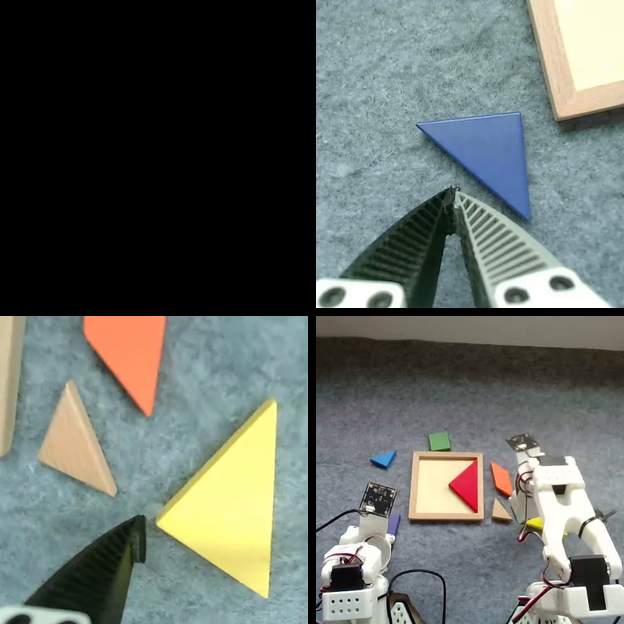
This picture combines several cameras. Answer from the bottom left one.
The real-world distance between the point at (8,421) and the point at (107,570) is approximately 6.7 cm.
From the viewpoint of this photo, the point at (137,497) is 13.0 cm away.
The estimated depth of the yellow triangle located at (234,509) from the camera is 11.8 cm.
